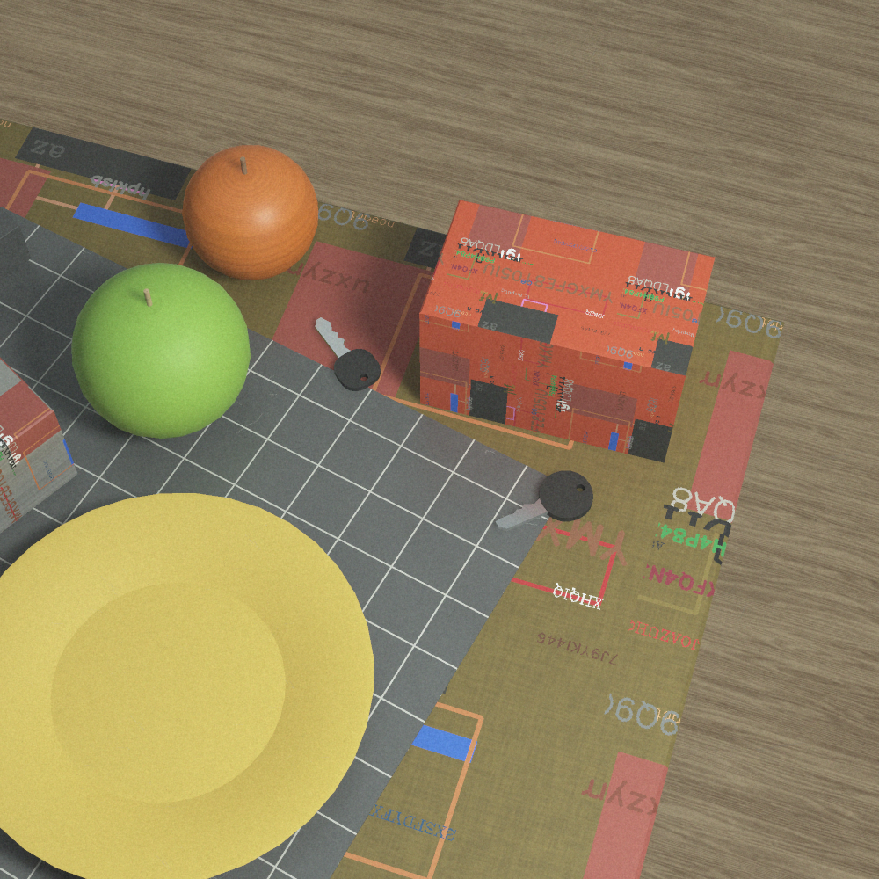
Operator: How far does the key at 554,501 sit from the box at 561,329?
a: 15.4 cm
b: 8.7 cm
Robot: b: 8.7 cm
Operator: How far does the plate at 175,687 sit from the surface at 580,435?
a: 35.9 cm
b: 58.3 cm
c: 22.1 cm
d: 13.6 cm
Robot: c: 22.1 cm
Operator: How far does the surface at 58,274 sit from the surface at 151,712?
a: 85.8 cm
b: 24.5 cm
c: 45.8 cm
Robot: b: 24.5 cm
